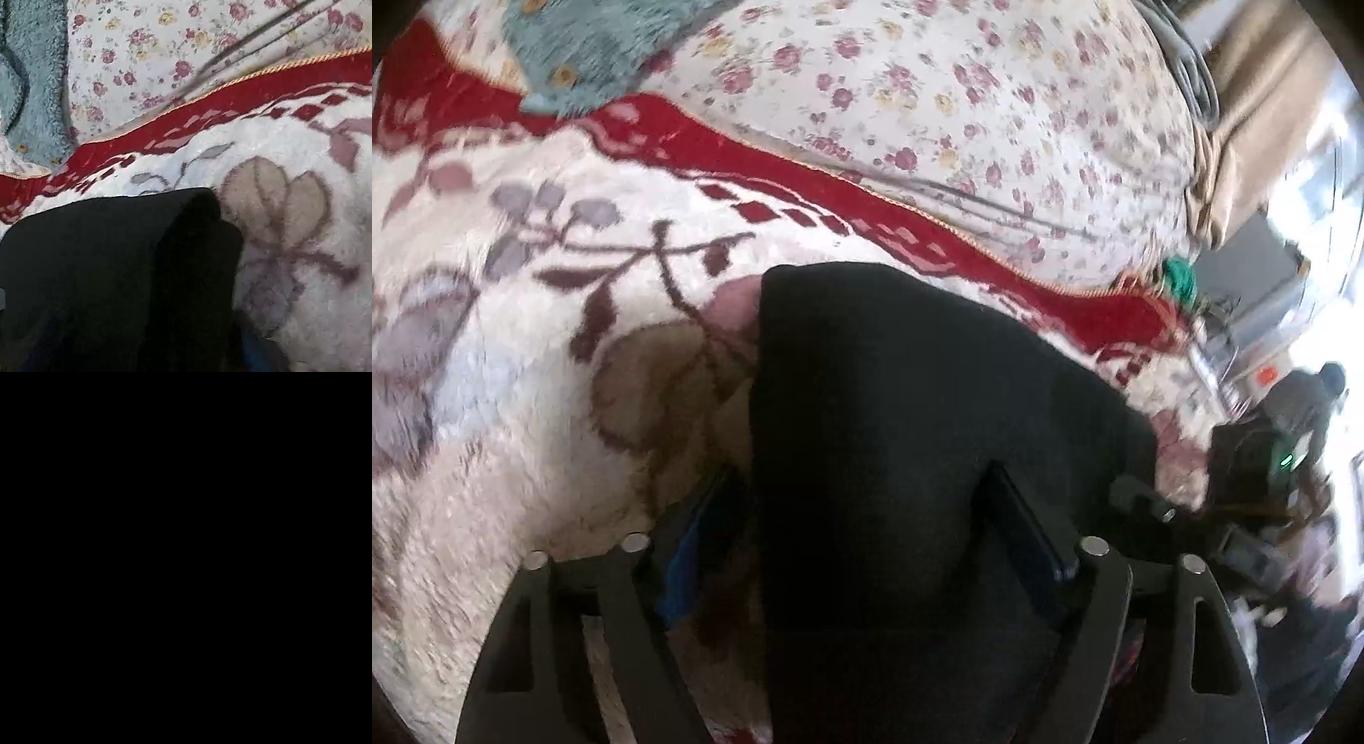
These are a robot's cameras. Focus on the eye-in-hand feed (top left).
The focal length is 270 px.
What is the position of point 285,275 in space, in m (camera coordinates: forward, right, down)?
(0.114, 0.047, 0.039)

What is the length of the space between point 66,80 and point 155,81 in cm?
19.4

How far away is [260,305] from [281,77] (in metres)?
0.270

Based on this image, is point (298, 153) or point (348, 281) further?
point (298, 153)

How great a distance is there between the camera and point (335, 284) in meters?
0.096

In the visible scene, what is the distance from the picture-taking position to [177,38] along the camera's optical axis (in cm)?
34.0

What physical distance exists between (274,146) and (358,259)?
0.348 feet

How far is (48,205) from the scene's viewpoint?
384mm

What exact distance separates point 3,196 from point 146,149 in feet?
1.631

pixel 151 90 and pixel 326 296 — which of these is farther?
pixel 151 90

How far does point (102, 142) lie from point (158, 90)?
151mm

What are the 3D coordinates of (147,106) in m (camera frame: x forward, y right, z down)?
(0.410, -0.056, -0.127)

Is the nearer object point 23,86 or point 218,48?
point 218,48

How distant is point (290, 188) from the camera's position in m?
0.151

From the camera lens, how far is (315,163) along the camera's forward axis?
155 millimetres

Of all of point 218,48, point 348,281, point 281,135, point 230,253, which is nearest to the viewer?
point 348,281

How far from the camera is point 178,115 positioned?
0.359 meters

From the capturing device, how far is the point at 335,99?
0.637ft

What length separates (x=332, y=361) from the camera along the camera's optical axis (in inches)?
2.95

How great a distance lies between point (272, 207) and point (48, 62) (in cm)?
48.8

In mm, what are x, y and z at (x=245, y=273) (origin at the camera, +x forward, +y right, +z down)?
(127, 30, 42)

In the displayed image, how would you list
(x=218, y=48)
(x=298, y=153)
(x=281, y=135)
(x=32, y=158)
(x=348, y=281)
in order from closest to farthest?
(x=348, y=281) → (x=298, y=153) → (x=281, y=135) → (x=218, y=48) → (x=32, y=158)

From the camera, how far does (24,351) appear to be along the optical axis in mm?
62
